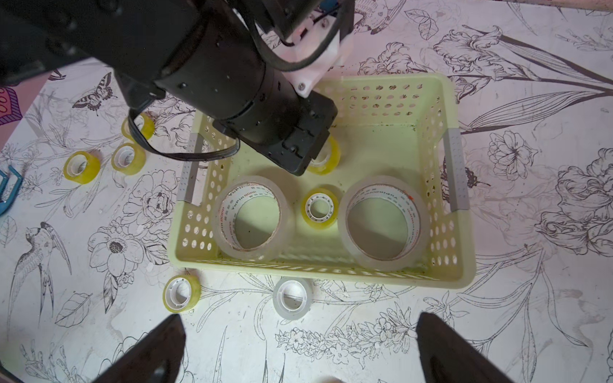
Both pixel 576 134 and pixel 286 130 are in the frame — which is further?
pixel 576 134

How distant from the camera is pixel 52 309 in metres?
0.340

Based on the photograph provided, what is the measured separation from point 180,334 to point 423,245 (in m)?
0.236

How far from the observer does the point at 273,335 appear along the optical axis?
29.5 cm

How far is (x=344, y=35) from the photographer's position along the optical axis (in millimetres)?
176

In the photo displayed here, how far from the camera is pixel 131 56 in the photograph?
0.305 ft

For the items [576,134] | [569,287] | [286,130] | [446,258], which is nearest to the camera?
[286,130]

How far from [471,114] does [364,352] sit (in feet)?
1.050

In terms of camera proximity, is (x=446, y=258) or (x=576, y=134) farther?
(x=576, y=134)

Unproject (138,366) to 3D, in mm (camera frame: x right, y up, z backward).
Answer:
(-50, -48, -71)

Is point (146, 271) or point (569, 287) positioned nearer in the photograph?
point (569, 287)

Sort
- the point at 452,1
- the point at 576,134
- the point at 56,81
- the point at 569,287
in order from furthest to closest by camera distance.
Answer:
the point at 56,81 → the point at 452,1 → the point at 576,134 → the point at 569,287

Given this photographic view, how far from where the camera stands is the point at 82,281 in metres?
0.346

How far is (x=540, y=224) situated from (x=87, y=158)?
0.644 meters

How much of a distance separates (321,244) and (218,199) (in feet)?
0.464

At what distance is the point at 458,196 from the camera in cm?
23.2

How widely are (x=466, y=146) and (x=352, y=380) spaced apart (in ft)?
1.002

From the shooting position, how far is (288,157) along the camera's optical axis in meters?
0.201

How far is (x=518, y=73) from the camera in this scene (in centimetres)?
35.0

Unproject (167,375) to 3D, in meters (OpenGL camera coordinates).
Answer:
(-0.049, -0.061, -0.086)

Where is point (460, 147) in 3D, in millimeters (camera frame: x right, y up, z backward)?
(154, 41, -246)

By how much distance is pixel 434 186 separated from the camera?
0.284 meters

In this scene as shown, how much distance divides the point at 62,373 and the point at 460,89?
2.134 ft
